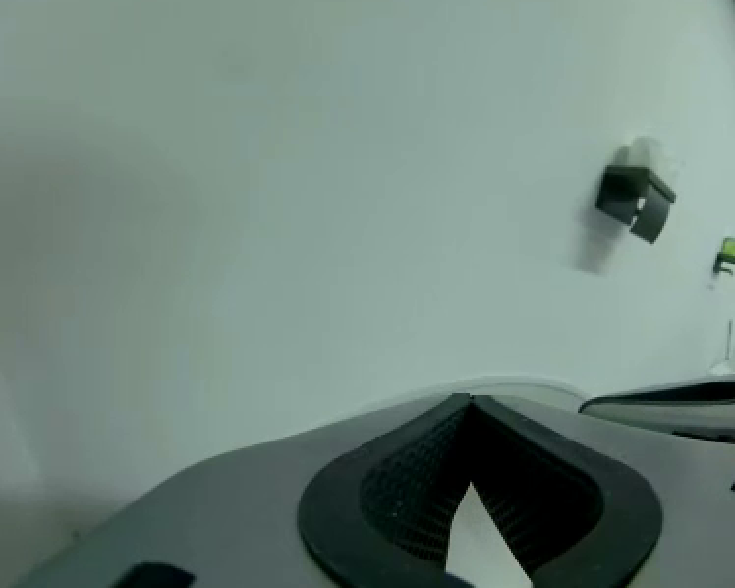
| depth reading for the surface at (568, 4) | 31 cm |
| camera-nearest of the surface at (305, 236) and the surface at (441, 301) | The surface at (305, 236) |
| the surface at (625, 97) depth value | 39 cm |
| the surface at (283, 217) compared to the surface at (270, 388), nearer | The surface at (283, 217) |
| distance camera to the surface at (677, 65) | 37 cm |
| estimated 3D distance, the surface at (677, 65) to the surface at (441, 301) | 95 cm |
